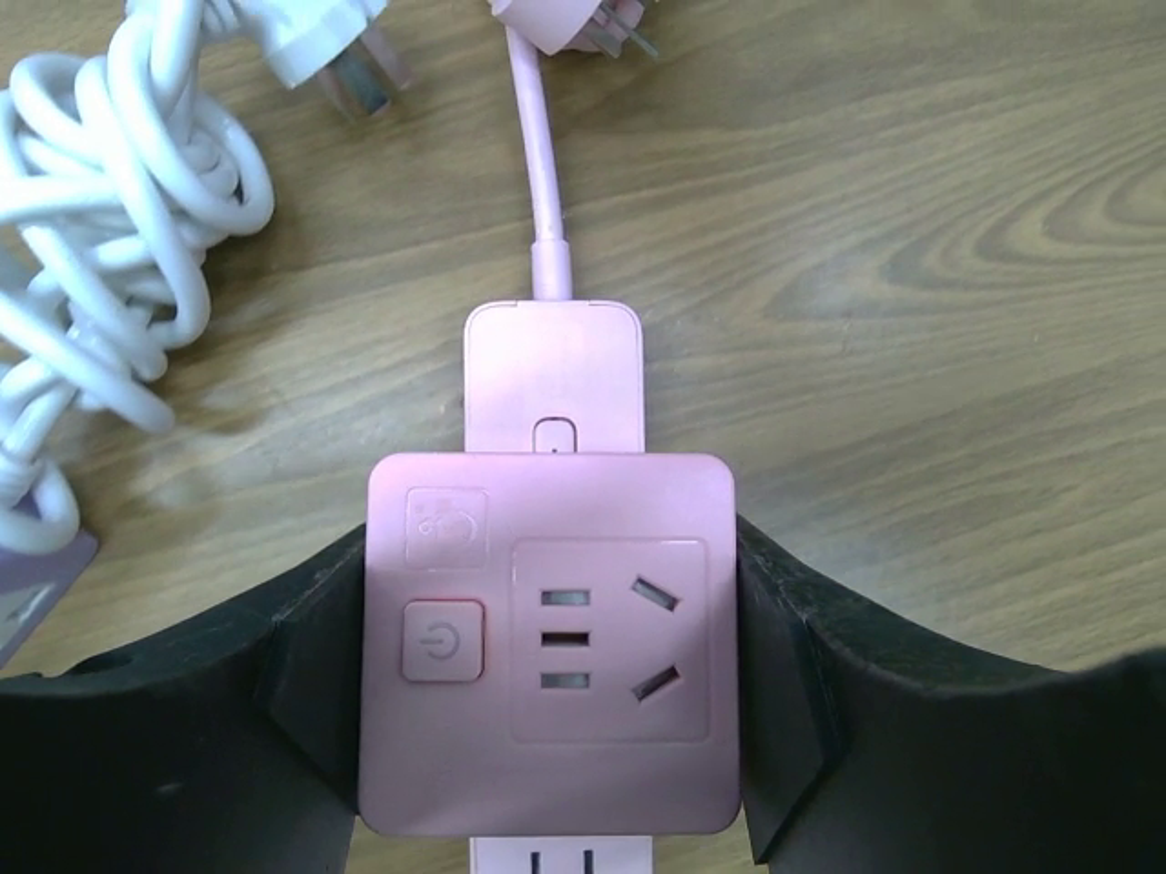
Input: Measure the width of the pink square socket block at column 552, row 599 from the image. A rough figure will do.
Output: Roughly 2 inches
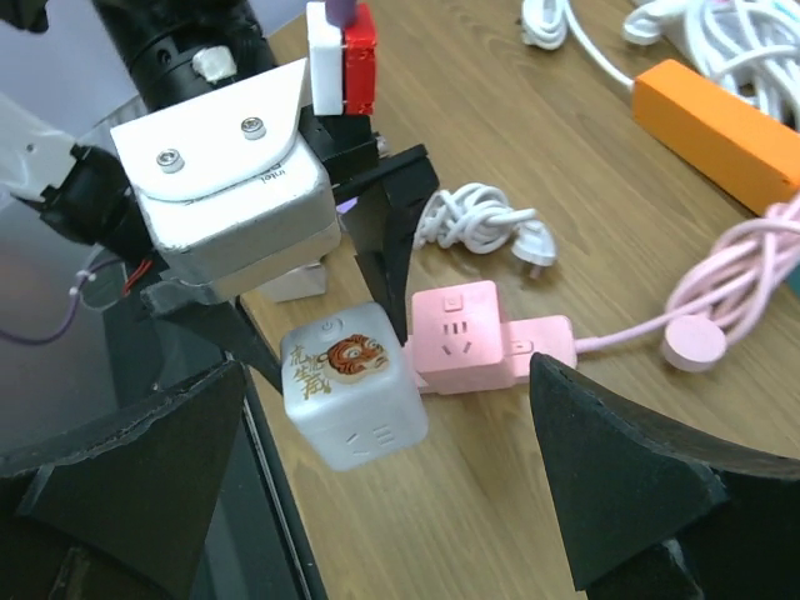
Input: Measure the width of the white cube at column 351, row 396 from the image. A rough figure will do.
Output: Roughly 2 inches
